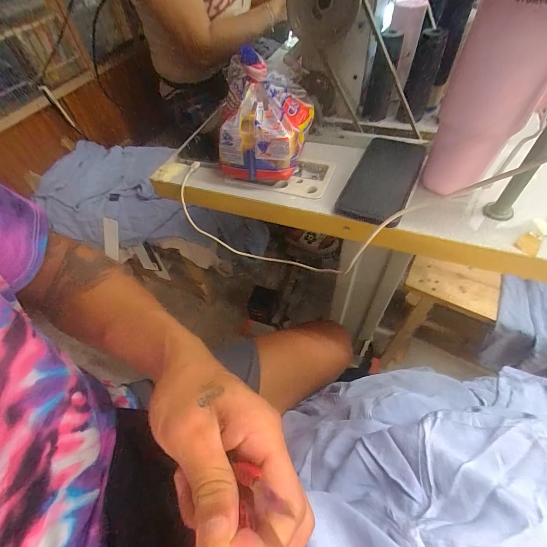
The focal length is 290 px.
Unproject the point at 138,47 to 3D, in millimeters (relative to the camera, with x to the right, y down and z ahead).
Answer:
(-389, -651, 841)

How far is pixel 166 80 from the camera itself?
2.840 feet

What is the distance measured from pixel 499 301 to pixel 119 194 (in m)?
0.93

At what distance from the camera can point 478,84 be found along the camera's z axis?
0.29 meters

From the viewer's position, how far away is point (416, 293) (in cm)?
63.8

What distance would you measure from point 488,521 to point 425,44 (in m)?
0.54

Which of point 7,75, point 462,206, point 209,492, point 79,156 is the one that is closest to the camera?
point 209,492

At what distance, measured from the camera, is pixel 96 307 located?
0.28 metres

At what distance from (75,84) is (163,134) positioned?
25.7 centimetres

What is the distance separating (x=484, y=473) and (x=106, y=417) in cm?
37.1

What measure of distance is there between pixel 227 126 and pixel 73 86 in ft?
2.38

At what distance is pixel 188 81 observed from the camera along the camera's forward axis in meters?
0.82

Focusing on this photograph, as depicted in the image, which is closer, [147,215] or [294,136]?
[294,136]

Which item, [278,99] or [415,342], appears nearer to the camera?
[278,99]

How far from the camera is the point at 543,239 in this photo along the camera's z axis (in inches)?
12.46

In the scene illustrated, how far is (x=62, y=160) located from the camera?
82.2 cm

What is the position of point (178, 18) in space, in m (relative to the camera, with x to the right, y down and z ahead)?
(-0.211, -0.566, 0.646)

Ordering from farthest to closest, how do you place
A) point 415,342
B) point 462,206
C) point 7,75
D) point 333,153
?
1. point 415,342
2. point 7,75
3. point 333,153
4. point 462,206

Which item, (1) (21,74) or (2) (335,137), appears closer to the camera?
(2) (335,137)

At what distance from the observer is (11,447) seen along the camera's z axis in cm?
21.4

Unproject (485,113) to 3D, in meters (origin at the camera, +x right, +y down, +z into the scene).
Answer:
(0.213, -0.160, 0.292)

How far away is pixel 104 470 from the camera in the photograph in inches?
11.52

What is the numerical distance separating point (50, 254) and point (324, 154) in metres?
0.38
